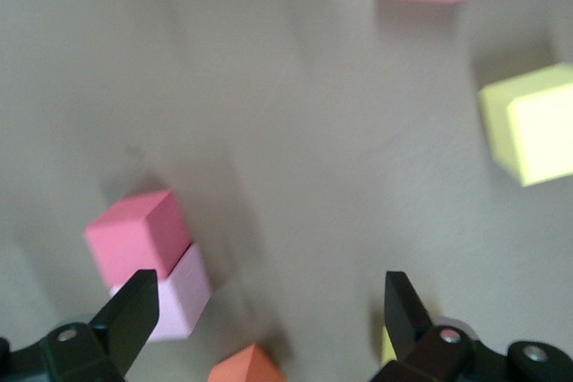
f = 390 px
From the tips of the fingers, how far is it to the pale yellow foam cube at x=547, y=115 in cm? Roughly is fine. Digits only. 21
From the tips of the fingers, how far is it to the pink cube at x=140, y=233 in cm? Roughly is fine. Digits only. 20
